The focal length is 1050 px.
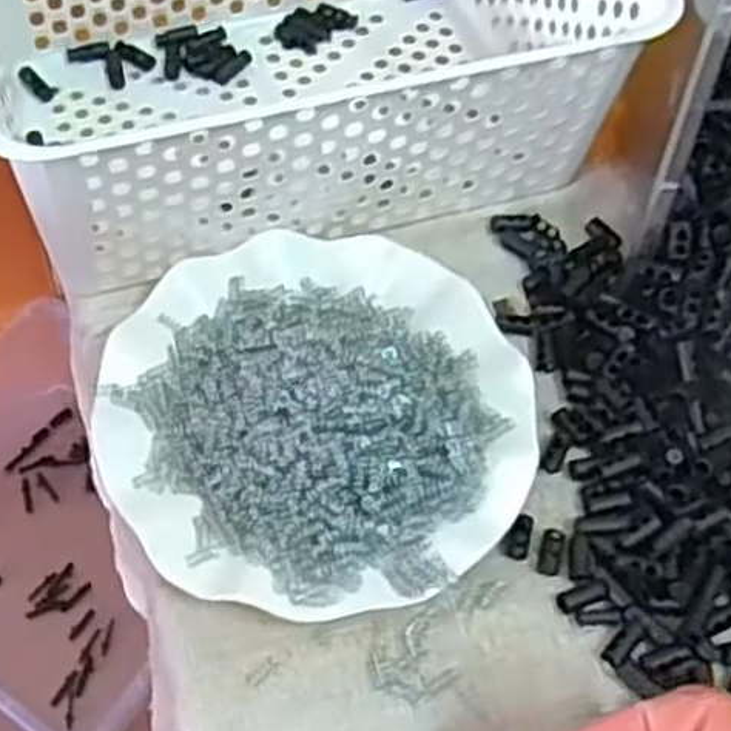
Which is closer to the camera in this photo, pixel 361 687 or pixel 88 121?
pixel 361 687

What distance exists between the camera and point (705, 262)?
474 millimetres

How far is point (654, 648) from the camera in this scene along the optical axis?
42.5cm

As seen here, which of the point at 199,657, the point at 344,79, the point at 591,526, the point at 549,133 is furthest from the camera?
the point at 344,79

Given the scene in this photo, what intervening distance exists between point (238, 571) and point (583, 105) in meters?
0.263

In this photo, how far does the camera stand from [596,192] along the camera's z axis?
554 millimetres

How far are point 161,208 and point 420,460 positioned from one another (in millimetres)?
156

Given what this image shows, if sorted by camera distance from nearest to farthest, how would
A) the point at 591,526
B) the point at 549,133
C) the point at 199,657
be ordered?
the point at 199,657, the point at 591,526, the point at 549,133

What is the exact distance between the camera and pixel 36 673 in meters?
0.880

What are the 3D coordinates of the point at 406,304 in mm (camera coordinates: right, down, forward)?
(18, -28, 491)

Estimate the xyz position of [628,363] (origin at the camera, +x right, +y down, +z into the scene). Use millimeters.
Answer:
(115, -1, 478)

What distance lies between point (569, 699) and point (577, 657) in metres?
0.017

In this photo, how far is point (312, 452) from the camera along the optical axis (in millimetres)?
417

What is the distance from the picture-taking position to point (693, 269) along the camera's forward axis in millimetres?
472

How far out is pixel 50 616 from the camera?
0.906m

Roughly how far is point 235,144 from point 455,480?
16.5 centimetres

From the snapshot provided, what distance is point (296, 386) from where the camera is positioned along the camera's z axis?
1.391 feet

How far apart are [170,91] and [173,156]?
16.5 cm

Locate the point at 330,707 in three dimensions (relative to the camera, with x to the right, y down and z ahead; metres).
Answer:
(-0.013, 0.131, 0.402)

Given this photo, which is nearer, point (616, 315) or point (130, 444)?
point (130, 444)

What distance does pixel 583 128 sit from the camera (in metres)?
0.511

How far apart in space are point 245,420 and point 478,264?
0.533 feet

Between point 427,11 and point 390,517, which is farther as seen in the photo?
point 427,11
